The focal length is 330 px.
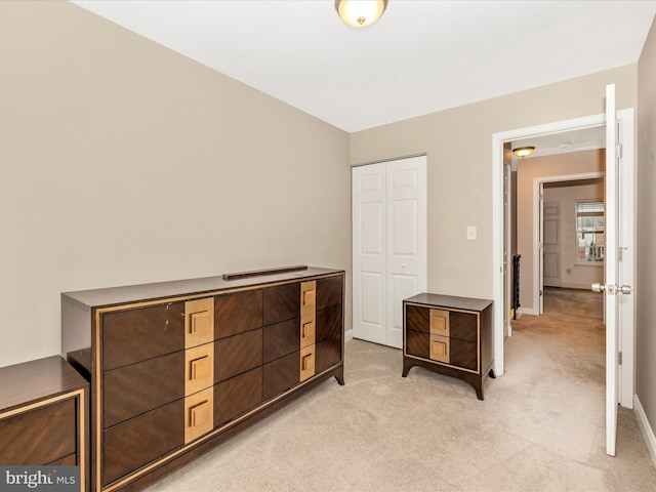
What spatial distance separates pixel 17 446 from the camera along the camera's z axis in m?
1.19

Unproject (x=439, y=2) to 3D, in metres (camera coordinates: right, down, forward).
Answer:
(0.58, -1.27, 1.70)

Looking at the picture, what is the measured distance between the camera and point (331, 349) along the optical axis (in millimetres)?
2674

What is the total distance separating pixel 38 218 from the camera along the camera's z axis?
5.35ft

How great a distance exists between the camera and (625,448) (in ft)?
6.27

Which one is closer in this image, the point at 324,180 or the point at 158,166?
the point at 158,166

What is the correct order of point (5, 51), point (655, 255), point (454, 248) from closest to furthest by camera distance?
1. point (5, 51)
2. point (655, 255)
3. point (454, 248)

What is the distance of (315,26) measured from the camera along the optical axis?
1.91 m

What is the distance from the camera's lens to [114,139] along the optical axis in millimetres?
1902

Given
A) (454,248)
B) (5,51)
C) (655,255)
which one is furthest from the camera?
(454,248)

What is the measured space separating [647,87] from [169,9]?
292 cm

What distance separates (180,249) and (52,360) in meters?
0.89

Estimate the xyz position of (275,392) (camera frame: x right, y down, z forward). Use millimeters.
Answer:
(-353, 977, 2176)

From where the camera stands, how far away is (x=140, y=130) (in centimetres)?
202

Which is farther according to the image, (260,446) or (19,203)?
(260,446)

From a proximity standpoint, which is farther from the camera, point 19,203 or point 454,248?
point 454,248

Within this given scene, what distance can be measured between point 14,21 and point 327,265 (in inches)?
110

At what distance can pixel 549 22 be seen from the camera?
1.87 meters

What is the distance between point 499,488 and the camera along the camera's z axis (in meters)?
1.62

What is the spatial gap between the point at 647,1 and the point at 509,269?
3286 mm

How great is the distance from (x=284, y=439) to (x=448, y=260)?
2.15 m

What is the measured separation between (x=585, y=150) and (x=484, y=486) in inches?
175

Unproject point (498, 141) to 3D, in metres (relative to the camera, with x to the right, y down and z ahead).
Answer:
(1.51, -0.92, 2.88)
